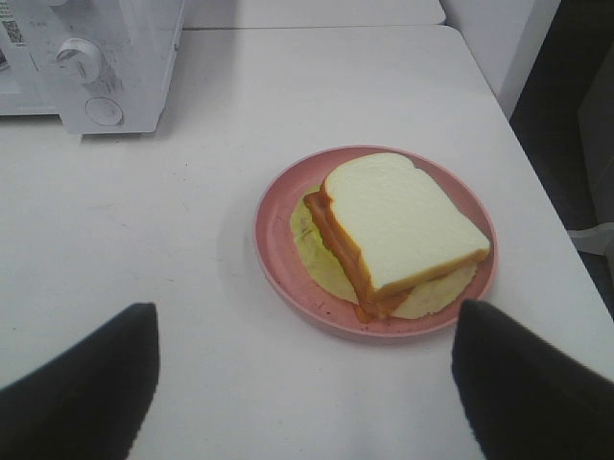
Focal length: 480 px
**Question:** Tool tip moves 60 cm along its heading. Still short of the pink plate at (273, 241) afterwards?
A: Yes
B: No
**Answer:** B: No

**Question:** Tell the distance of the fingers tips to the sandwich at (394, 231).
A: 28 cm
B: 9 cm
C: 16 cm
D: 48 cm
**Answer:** A: 28 cm

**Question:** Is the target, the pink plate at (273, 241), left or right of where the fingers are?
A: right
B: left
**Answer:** B: left

